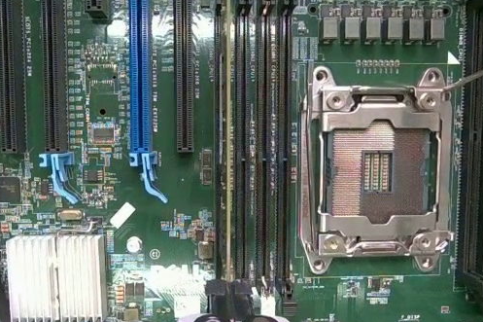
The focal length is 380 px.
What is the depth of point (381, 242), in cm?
19.0
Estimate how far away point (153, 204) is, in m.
0.19
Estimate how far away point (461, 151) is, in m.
0.19
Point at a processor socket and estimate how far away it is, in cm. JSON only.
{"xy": [377, 142], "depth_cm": 18.8}
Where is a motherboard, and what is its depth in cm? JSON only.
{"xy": [206, 103], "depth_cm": 18.7}
